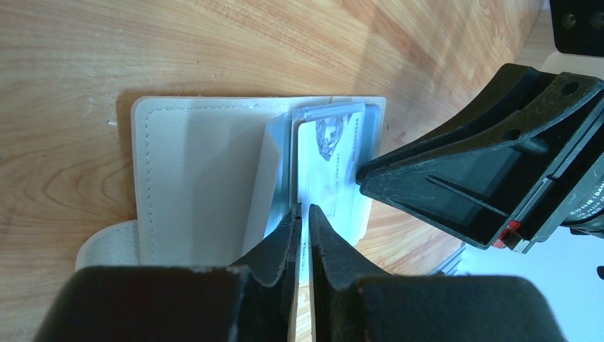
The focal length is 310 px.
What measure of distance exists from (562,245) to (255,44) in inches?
29.23

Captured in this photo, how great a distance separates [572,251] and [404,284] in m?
0.773

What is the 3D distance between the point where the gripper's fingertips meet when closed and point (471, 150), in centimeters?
9.2

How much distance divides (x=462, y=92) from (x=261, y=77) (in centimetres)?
30.5

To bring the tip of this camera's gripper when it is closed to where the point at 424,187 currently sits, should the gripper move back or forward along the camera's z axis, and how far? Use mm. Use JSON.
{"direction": "forward", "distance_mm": 25}

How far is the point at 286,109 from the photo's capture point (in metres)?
0.141

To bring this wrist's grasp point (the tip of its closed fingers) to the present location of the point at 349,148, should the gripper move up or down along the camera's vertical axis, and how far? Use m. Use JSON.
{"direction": "up", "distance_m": 0.032}

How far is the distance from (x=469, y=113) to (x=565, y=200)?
0.068 metres

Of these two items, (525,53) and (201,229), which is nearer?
(201,229)

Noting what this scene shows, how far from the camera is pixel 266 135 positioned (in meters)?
0.134

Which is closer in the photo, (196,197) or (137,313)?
(137,313)

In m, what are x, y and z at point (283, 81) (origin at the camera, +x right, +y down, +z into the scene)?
(-0.011, -0.041, 0.137)

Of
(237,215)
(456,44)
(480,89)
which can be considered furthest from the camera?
(480,89)

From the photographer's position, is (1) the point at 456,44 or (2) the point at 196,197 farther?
(1) the point at 456,44

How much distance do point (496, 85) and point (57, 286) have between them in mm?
233

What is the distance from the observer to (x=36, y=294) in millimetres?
89

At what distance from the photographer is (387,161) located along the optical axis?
185 millimetres

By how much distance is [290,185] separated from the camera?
14.5cm

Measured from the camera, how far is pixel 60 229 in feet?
0.290

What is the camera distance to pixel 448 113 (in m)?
0.335

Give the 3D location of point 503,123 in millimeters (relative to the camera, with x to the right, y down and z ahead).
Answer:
(105, -27, 164)

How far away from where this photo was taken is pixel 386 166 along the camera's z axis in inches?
6.87

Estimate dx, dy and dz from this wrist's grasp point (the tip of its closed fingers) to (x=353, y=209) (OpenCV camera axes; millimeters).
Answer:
(31, 6, 50)

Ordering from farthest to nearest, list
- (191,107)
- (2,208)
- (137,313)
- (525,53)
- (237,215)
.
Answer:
1. (525,53)
2. (237,215)
3. (191,107)
4. (2,208)
5. (137,313)

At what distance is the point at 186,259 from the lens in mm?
124

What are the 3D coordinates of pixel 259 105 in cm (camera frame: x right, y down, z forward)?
(-2.0, -2.8, 12.8)

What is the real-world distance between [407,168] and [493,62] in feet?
1.166
